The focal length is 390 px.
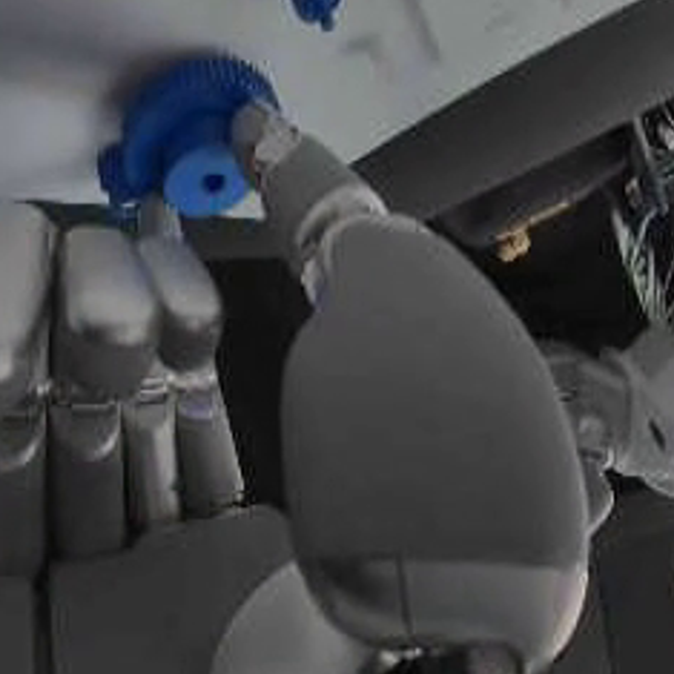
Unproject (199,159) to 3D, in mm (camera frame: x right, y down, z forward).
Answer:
(-41, -44, 108)

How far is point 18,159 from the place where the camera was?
3.98 inches

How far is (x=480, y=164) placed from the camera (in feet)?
1.377

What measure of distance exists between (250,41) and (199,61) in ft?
0.064

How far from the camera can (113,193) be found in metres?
0.129

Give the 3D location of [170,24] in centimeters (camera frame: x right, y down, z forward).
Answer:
(-4.4, -7.2, 8.8)

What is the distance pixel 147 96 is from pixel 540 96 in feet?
0.981

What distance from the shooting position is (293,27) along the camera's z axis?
112mm

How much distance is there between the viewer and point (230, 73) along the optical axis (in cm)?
10.6

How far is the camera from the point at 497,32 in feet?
0.506

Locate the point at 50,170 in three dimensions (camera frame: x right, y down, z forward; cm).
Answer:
(-11.2, -5.2, 11.8)

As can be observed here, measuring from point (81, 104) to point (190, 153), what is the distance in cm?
4.2

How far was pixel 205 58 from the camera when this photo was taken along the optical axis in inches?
4.07

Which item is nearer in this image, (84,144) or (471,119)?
(84,144)

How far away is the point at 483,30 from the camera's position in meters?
0.146

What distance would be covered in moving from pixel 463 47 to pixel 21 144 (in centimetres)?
18.6

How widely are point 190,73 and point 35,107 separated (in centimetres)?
5.2

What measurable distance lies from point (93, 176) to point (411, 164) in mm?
265

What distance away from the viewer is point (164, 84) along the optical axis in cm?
9.8
